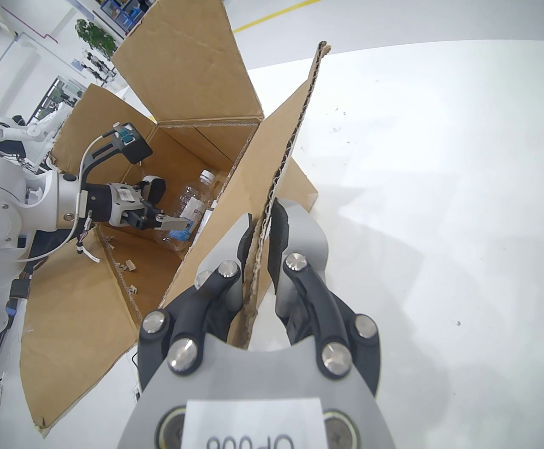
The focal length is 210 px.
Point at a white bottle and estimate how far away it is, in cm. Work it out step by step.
Location: (195, 198)
Edge pixels: (166, 247), (213, 175)
Size in the image = √((213 - 166)² + (247 - 175)²) = 86 px
True size ≈ 17.7 cm
Depth = focal length · true size / size in the image = 210 · 17.7 / 86 = 43.2 cm
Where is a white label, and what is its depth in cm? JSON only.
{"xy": [299, 420], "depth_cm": 4.9}
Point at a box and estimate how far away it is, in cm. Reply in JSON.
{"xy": [195, 130], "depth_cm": 31.2}
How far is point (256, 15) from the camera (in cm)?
235.5
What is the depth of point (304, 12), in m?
1.77
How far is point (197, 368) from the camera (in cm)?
5.7
